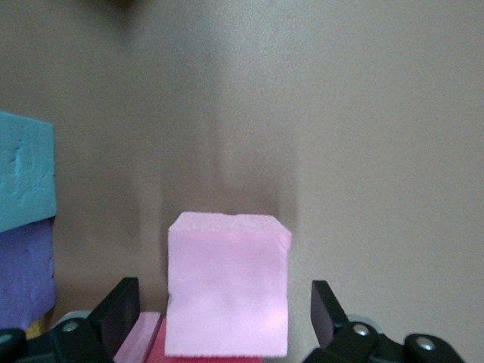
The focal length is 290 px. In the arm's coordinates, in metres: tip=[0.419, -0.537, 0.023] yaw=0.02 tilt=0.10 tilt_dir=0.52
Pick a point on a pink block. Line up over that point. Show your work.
Pink block: pixel (227, 295)
Going straight down, the gripper lands at: (225, 295)
Gap right in the picture ~ 0.000 m
Gap up in the picture ~ 0.012 m
Picture right, in the arm's axes = (cos(yaw), sin(yaw)) = (cos(0.02), sin(0.02)) = (1.000, 0.020)
Picture up, in the arm's axes = (-sin(yaw), cos(yaw)) = (-0.020, 1.000)
Move = gap right * picture right + gap up * picture up = 0.000 * (1.000, 0.020) + 0.012 * (-0.020, 1.000) = (0.000, 0.012) m
Target = tip + move = (0.419, -0.537) + (0.000, 0.012) = (0.419, -0.525) m
Length of the move = sqrt(0.000**2 + 0.012**2) = 0.012 m
Lined up before the move (within 0.02 m)? 0.012 < 0.02, so yes
